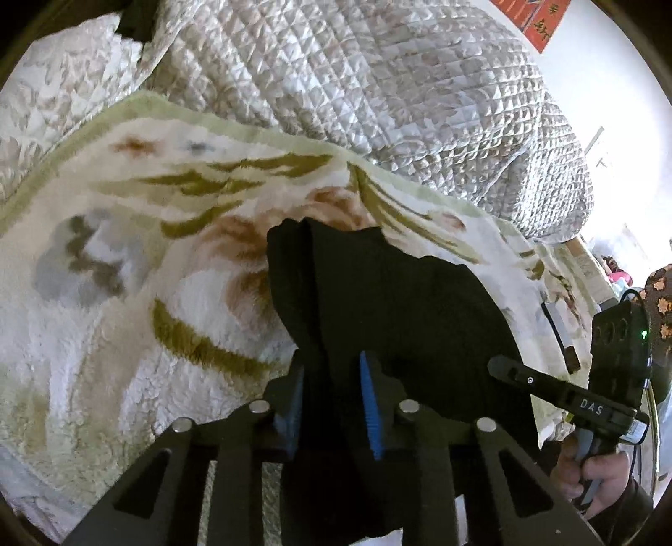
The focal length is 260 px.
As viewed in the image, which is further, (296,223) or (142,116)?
(142,116)

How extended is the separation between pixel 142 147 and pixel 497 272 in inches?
21.41

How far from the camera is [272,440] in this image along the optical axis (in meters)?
0.066

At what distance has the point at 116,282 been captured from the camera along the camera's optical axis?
0.385 ft

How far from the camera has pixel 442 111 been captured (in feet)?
1.257

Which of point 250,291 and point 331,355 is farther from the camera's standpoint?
point 250,291

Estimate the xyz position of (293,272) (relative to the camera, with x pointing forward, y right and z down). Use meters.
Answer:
(0.152, -0.023, -0.009)

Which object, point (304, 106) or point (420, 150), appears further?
point (420, 150)

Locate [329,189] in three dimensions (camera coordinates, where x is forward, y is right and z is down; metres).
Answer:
(0.284, -0.003, -0.114)

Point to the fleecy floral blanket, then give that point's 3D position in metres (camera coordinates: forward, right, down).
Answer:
(126, 319), at (0.111, -0.116, 0.018)

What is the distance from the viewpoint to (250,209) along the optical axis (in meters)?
0.223

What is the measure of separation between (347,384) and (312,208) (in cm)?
18.5

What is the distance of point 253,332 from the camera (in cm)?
15.0

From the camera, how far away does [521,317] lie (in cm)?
32.6

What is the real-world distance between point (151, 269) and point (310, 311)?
0.362 ft

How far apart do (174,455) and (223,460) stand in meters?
0.016

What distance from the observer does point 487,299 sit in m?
0.212

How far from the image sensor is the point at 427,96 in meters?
0.370
